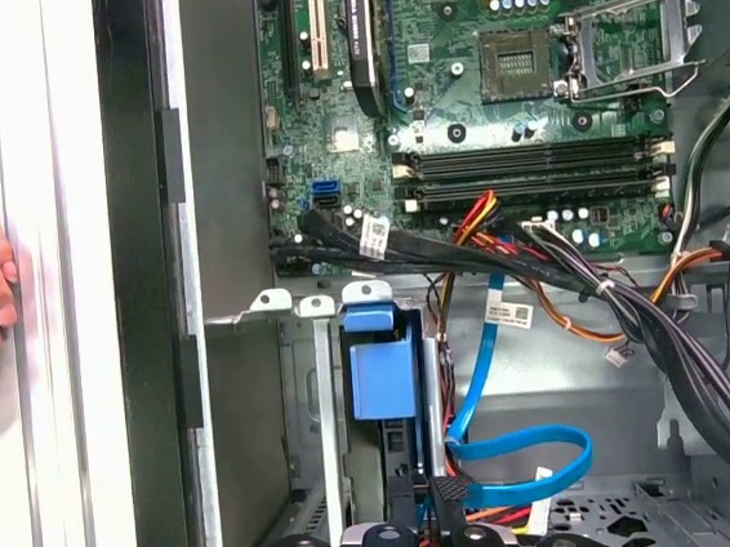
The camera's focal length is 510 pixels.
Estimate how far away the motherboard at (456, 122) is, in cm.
30.7
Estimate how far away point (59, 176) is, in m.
0.355
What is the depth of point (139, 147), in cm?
16.5
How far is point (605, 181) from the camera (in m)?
0.296
